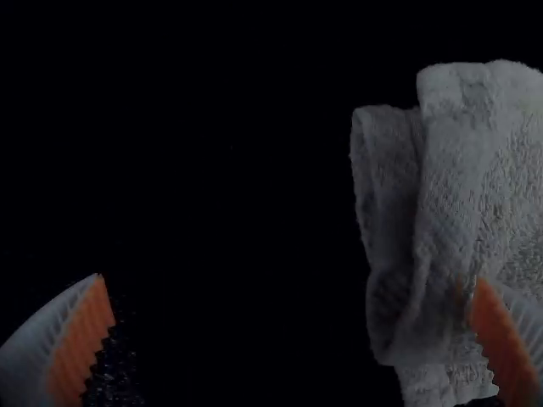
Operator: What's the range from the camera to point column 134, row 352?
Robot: 5.3 in
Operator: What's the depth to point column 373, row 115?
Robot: 5.3 in
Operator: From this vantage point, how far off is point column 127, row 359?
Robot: 5.2 in
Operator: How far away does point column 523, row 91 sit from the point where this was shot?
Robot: 4.5 in
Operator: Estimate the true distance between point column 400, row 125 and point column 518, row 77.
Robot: 1.6 in
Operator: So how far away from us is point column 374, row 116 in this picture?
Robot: 5.3 in
